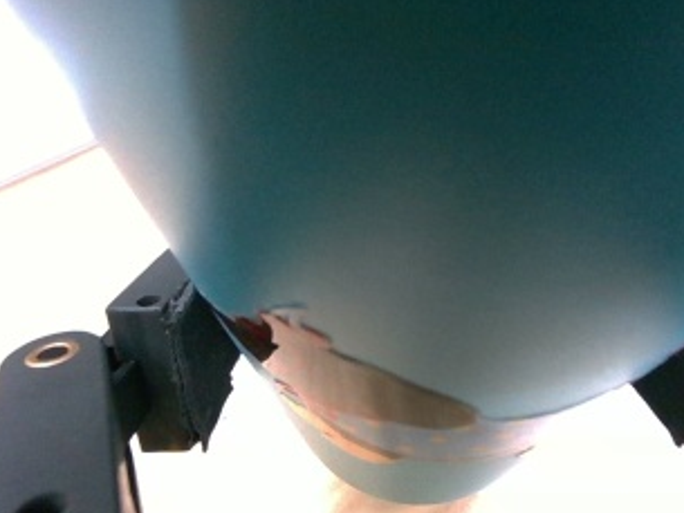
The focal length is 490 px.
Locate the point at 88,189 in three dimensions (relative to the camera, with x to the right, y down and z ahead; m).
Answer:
(-0.108, -0.029, 0.219)

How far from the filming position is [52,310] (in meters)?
0.181

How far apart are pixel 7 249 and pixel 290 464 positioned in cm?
14.1

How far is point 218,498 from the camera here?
0.468ft

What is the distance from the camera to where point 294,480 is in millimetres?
145

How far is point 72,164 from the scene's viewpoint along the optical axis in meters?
0.230

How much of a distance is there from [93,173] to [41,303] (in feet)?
0.226

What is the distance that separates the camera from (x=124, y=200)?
215 mm

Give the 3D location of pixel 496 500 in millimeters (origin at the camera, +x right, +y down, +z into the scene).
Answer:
(46, 72, 138)

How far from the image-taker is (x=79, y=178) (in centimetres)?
22.4

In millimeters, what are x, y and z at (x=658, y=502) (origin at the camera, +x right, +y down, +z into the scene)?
(93, 72, 133)

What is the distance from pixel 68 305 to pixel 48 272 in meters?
0.020

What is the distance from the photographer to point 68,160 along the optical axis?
23.3cm

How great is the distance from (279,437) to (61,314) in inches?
3.56

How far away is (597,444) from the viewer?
14.4 cm

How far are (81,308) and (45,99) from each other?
13.7 cm

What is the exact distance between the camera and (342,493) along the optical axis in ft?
0.466

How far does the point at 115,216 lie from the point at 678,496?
0.736 feet
